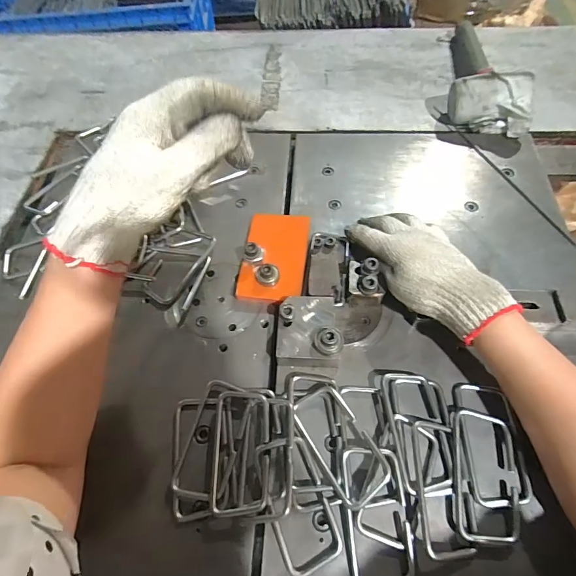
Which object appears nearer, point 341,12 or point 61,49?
point 61,49

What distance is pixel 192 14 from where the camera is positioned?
135.6 centimetres

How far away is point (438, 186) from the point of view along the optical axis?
0.511 m

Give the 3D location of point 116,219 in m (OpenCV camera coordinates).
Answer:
(-0.117, -0.047, 0.248)

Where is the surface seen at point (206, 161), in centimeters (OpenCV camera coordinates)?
(-5.7, -8.8, 25.2)

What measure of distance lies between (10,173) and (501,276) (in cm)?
72.1

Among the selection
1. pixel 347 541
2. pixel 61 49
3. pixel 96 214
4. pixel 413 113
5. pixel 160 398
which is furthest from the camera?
pixel 61 49

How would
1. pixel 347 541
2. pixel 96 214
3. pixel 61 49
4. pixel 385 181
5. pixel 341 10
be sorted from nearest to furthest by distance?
pixel 96 214, pixel 347 541, pixel 385 181, pixel 61 49, pixel 341 10

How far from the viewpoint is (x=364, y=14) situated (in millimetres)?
1351

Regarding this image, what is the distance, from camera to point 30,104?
0.650 m

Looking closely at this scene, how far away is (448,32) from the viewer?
71.0 centimetres

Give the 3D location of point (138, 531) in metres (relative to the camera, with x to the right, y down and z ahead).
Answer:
(-0.135, 0.221, 0.328)

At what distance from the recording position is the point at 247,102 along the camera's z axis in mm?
249

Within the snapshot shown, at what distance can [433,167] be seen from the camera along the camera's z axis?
0.524 m

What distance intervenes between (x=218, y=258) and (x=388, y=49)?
21.81 inches

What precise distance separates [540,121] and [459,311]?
18.53 inches

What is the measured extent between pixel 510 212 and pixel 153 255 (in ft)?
1.539

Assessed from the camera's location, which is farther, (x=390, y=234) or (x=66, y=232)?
(x=390, y=234)

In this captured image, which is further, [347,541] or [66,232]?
[347,541]

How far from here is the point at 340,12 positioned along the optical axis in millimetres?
1350

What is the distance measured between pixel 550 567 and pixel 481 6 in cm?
267.2

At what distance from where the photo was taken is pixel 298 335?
0.375 meters

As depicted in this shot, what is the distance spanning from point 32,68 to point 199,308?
673 mm
